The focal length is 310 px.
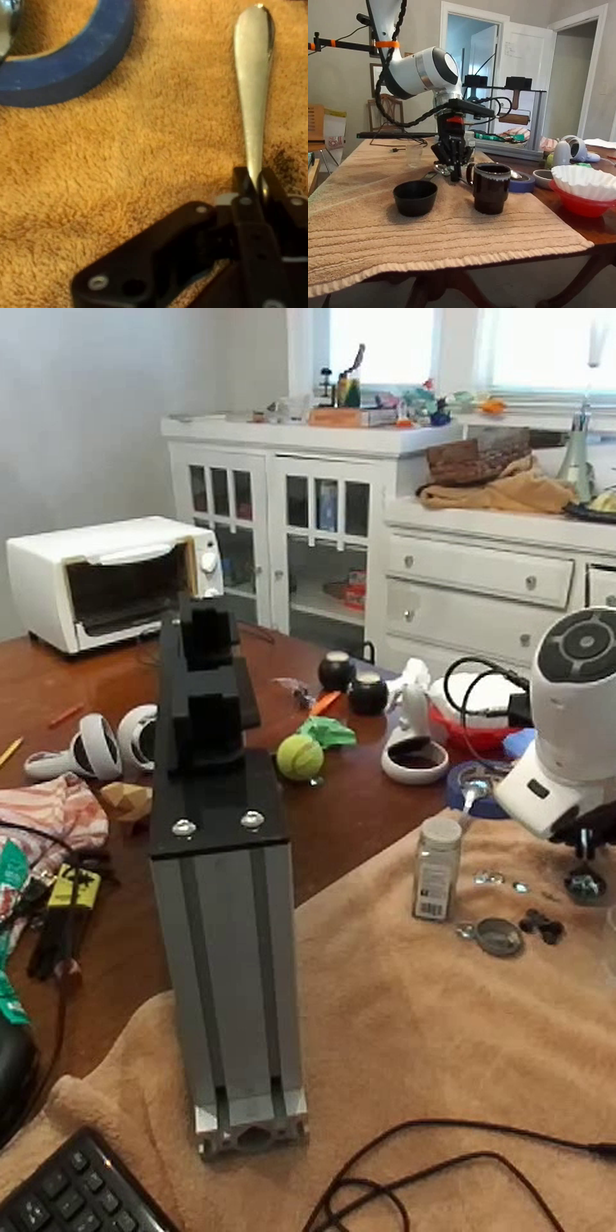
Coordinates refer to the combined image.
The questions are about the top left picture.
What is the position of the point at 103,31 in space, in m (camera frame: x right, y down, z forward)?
(-0.023, -0.057, 0.151)

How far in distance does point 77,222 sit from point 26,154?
0.04m

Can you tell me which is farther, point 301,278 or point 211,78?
point 211,78

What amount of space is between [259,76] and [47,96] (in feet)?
0.36

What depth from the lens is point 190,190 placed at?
167 millimetres

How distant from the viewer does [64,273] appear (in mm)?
157

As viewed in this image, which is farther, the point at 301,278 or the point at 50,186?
the point at 50,186

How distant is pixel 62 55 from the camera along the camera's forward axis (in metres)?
0.15

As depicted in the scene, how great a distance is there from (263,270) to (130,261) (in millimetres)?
38

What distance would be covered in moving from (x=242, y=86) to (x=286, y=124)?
0.126 feet

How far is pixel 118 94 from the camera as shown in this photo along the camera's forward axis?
173mm

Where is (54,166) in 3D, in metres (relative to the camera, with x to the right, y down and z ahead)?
(-0.049, 0.007, 0.165)

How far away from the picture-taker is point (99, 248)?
16.1 centimetres

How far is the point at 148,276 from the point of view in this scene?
0.292 ft

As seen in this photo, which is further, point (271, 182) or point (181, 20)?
point (181, 20)

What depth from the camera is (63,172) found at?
16.4 cm

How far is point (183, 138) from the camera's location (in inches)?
6.75

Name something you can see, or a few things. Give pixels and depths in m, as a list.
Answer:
- silver spoon (254, 81): 0.164 m
